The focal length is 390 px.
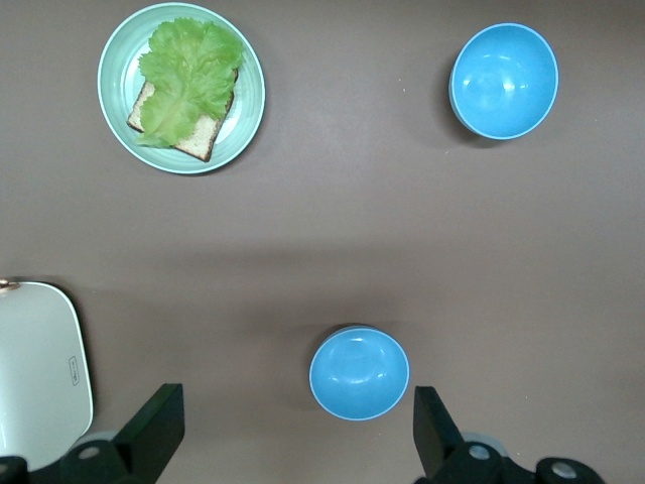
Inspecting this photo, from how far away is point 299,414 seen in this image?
0.58 meters

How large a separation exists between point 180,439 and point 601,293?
0.64 meters

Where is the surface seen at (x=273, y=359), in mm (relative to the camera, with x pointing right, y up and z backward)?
(-75, -163, -564)

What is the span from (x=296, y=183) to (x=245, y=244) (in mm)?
109

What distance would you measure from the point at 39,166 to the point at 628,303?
33.52 inches

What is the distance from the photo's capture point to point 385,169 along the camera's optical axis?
52.9cm

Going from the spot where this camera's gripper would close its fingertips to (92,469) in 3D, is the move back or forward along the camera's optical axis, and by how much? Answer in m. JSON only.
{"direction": "back", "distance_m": 0.068}

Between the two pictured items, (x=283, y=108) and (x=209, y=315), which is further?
(x=209, y=315)

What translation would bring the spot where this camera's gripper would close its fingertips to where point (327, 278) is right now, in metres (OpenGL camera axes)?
(0.012, 0.017, -0.385)

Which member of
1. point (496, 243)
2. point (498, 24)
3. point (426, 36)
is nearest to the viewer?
point (498, 24)

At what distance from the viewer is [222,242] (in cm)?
53.1

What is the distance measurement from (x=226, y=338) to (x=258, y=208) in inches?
7.51

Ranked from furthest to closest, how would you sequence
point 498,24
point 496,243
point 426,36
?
point 496,243 → point 426,36 → point 498,24

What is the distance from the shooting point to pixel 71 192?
0.51 meters

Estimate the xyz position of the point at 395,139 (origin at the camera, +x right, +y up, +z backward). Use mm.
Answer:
(94, 143, -523)

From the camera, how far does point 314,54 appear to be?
49.9 cm

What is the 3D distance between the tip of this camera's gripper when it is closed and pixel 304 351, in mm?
411

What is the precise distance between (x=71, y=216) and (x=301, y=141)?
320 millimetres

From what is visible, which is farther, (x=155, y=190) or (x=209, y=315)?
(x=209, y=315)

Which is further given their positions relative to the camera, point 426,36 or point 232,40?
point 426,36

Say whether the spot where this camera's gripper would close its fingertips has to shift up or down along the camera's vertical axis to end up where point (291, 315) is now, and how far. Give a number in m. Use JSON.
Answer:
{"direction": "down", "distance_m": 0.035}

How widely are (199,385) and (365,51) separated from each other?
51.4 centimetres

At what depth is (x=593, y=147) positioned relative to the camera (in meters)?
0.54

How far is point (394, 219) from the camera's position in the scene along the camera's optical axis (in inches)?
21.29

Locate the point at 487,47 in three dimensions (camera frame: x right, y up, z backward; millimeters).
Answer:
(206, 252, -493)

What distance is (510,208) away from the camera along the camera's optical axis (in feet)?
1.80

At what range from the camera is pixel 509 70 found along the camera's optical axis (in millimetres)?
510
